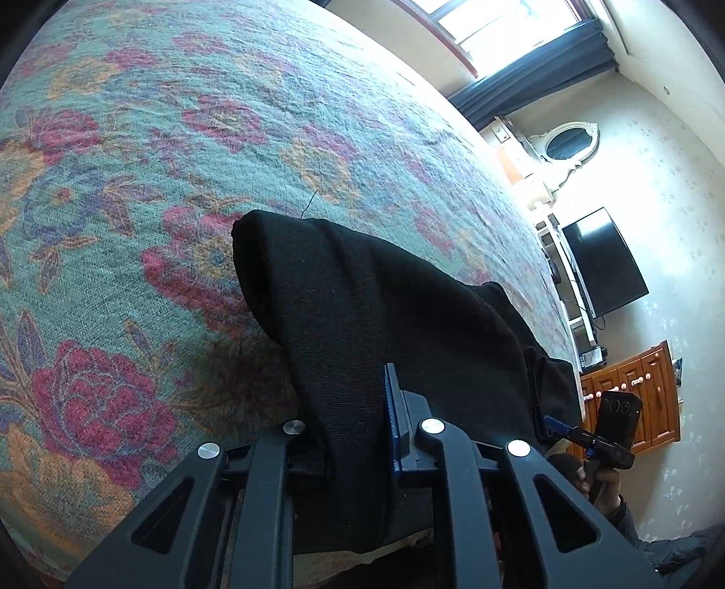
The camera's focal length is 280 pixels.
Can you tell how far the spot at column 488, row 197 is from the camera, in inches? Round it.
28in
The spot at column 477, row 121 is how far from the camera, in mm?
2639mm
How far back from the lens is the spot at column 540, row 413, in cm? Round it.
32cm
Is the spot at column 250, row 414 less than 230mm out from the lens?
Yes
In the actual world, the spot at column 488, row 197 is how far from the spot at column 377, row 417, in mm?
771mm
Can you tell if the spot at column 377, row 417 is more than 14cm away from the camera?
No
